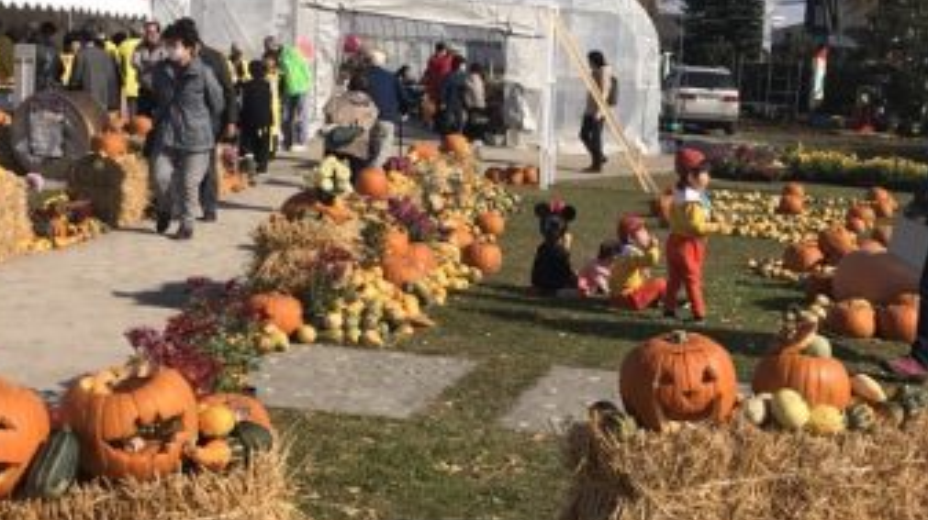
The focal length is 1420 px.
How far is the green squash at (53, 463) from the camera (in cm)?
384.4
